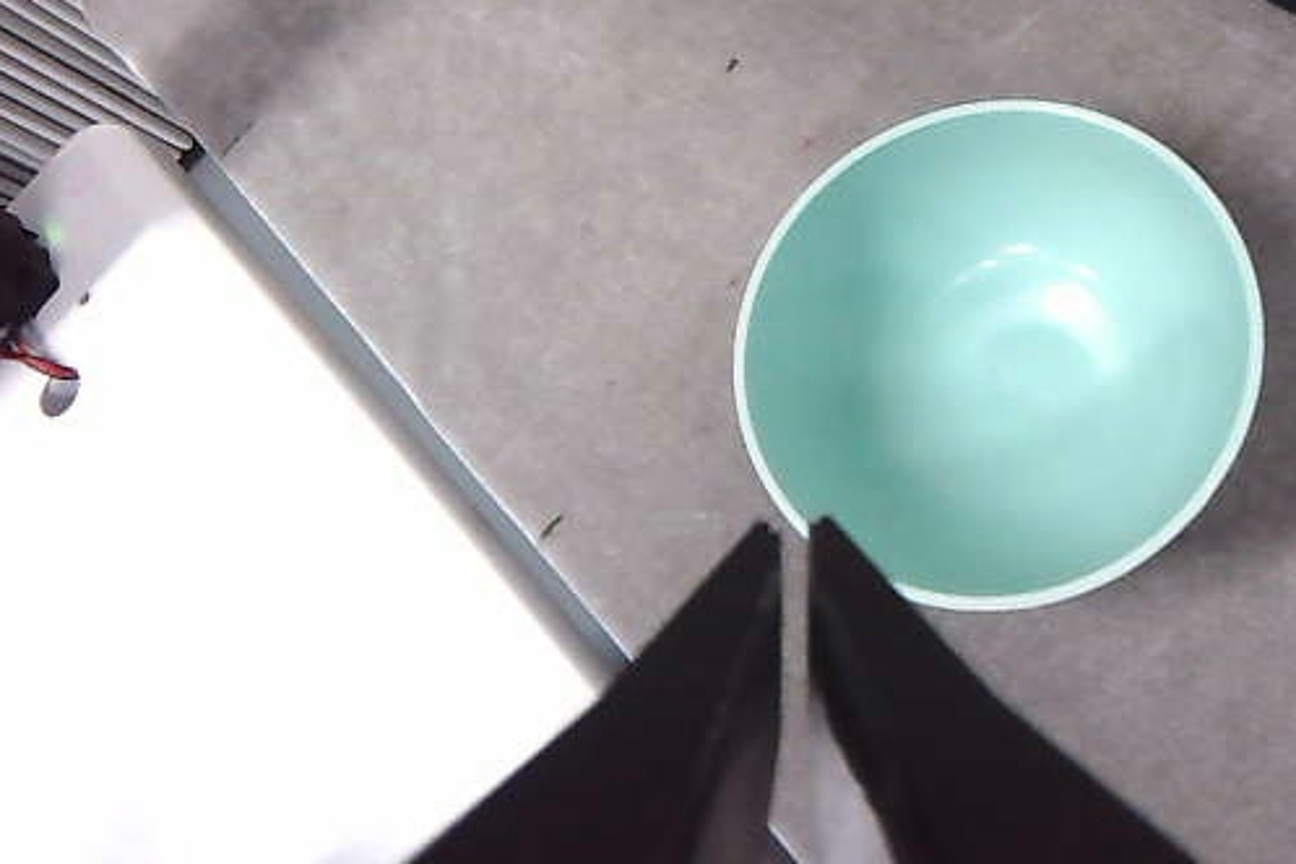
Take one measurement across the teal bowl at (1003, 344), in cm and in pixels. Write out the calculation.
Physical size ≈ 11.8 cm
Edge pixels: (781, 224), (1221, 478)
Apparent size = sqrt((1221 - 781)^2 + (478 - 224)^2) = 508 px
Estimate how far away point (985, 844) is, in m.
0.068
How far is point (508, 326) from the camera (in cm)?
38.0
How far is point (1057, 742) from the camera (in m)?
0.281
